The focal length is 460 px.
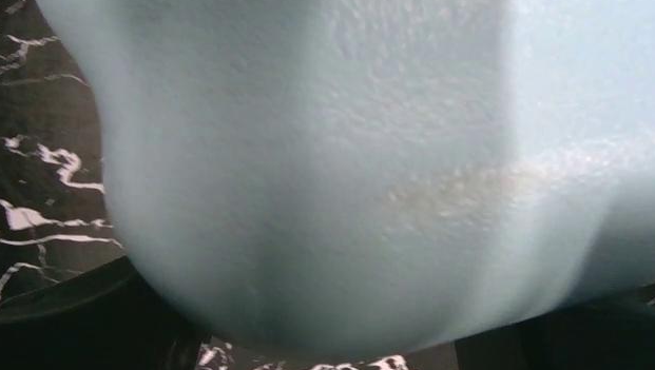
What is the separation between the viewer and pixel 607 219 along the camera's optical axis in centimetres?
6.5

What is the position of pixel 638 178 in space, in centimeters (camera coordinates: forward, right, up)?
(6.3, 4.5, 0.1)

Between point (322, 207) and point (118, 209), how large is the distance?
0.03 metres

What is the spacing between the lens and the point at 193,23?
0.06 m

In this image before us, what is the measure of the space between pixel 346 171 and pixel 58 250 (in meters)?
0.29

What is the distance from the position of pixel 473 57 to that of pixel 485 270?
3.1 cm

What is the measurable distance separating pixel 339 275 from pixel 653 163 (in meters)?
0.05

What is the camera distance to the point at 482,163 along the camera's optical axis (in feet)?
0.20

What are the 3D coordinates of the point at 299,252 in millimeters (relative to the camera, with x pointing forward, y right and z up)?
(67, -4, -10)

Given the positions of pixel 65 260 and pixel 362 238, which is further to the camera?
pixel 65 260

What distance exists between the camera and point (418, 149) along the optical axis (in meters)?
0.06

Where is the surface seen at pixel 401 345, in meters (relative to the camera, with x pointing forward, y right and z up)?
(0.074, 0.012, -0.026)

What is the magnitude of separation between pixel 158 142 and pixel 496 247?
0.168 feet

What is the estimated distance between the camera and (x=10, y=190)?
28.2 centimetres

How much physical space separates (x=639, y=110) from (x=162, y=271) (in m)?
0.08

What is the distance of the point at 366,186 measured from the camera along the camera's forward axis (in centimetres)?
6.3

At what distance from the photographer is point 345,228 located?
0.215ft

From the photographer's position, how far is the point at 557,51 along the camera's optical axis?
5.8cm

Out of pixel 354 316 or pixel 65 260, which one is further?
pixel 65 260

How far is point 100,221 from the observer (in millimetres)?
292

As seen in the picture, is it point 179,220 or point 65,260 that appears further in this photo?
point 65,260
